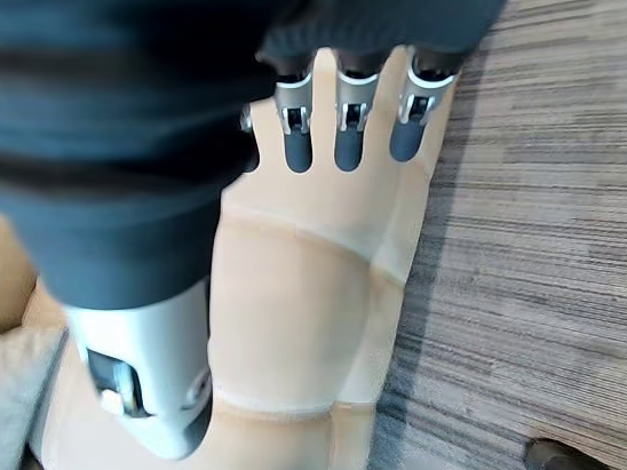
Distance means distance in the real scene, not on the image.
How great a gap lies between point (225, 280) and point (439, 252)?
44.1 cm

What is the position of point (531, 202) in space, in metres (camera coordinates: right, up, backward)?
(0.362, 0.054, -0.652)

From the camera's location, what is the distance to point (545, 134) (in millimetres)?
673

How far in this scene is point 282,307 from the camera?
0.39 m

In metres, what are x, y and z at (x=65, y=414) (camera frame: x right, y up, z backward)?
(-0.343, -0.249, -0.474)

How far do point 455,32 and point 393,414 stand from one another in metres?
0.68

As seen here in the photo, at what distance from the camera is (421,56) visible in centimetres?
11.0

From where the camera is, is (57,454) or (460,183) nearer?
(57,454)

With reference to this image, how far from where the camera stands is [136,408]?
6.0 cm

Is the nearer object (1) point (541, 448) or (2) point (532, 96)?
(1) point (541, 448)

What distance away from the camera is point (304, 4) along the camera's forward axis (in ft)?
0.21

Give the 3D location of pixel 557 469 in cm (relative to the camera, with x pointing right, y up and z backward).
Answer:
(31.2, -30.2, -49.6)

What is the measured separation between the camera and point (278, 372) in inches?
14.74

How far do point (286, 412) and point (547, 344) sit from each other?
0.43 metres

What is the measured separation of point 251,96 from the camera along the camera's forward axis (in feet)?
0.20

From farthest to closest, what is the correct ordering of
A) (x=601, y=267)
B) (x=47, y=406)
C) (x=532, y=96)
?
(x=532, y=96), (x=601, y=267), (x=47, y=406)

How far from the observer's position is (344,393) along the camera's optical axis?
0.45m

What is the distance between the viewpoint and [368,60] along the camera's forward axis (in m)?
0.11

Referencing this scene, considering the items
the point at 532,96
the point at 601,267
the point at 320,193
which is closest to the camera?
the point at 320,193

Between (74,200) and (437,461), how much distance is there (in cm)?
70.3

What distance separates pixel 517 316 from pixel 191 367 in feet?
2.15

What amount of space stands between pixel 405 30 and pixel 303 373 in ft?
1.18

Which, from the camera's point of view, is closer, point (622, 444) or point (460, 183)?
point (622, 444)
